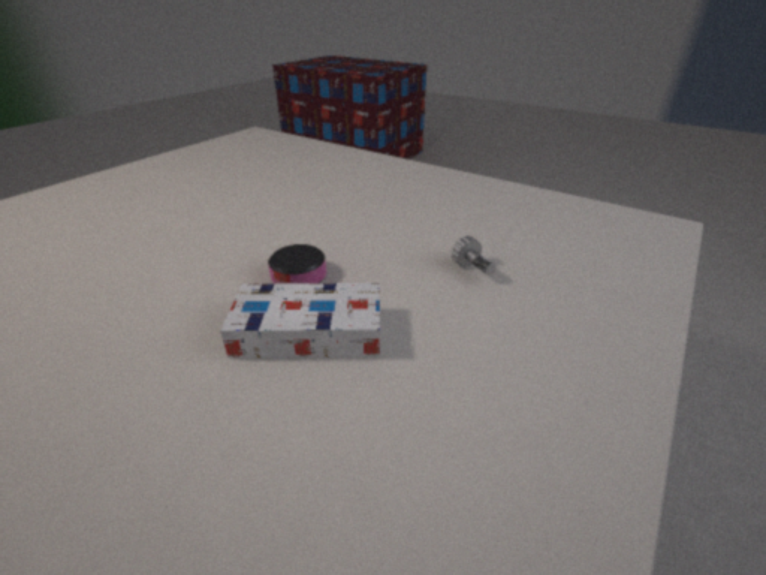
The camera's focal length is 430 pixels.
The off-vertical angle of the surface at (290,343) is 0°.
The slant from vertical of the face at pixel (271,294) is 90°.
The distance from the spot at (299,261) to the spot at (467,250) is 0.256 m.
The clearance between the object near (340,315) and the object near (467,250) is 0.154 m.
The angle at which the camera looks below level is 35°.
